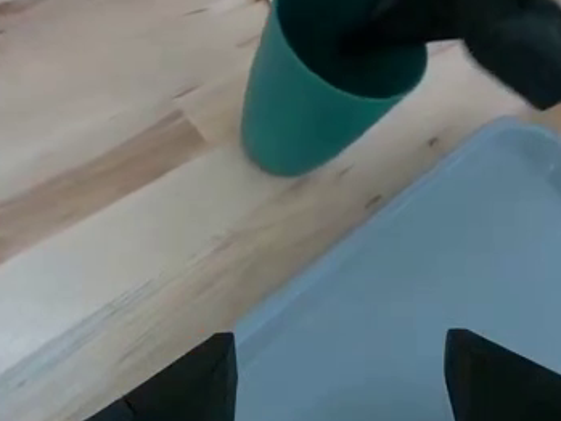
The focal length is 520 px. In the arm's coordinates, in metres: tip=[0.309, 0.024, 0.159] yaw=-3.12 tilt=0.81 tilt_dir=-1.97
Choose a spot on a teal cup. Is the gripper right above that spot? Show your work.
Teal cup: pixel (322, 92)
Where the gripper would land: (177, 419)
Gap right in the image ≈ 0.033 m
Gap up in the image ≈ 0.131 m
Image right, in the arm's axes = (cos(yaw), sin(yaw)) = (cos(-3.12), sin(-3.12)) = (-1.000, -0.022)
Image up, in the arm's axes = (-sin(yaw), cos(yaw)) = (0.022, -1.000)
Move = gap right × image right + gap up × image up = 0.033 × (-1.000, -0.022) + 0.131 × (0.022, -1.000) = (-0.030, -0.132) m
New position = tip + move = (0.309, 0.024) + (-0.030, -0.132) = (0.279, -0.108) m
Length of the move = √((-0.030)² + (-0.132)²) = 0.135 m
Lined up (within 0.02 m)? 0.135 ≥ 0.02, so no
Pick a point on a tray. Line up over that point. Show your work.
Tray: pixel (503, 253)
Where the gripper would land: (177, 419)
Gap right in the image ≈ 0.217 m
Gap up in the image ≈ 0.118 m
Image right, in the arm's axes = (cos(yaw), sin(yaw)) = (cos(-3.12), sin(-3.12)) = (-1.000, -0.022)
Image up, in the arm's axes = (-sin(yaw), cos(yaw)) = (0.022, -1.000)
Move = gap right × image right + gap up × image up = 0.217 × (-1.000, -0.022) + 0.118 × (0.022, -1.000) = (-0.214, -0.123) m
New position = tip + move = (0.309, 0.024) + (-0.214, -0.123) = (0.095, -0.099) m
Length of the move = √((-0.214)² + (-0.123)²) = 0.247 m
Lined up already (within 0.02 m)? 0.247 ≥ 0.02, so no
